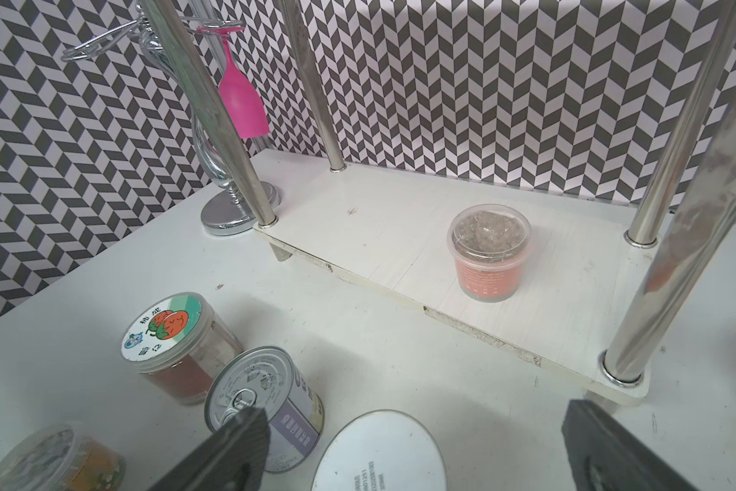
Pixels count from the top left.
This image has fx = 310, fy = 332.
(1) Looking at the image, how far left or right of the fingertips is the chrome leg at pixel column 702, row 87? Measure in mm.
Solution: Right: 223 mm.
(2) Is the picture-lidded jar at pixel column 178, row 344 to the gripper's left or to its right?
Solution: Left.
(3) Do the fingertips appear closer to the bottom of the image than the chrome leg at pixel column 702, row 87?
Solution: Yep.
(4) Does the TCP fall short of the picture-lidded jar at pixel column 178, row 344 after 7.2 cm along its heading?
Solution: Yep.
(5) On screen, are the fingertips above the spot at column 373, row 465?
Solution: Yep.
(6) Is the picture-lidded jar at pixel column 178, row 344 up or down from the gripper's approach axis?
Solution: Down.
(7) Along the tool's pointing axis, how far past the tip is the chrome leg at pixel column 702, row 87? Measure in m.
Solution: 0.195 m.
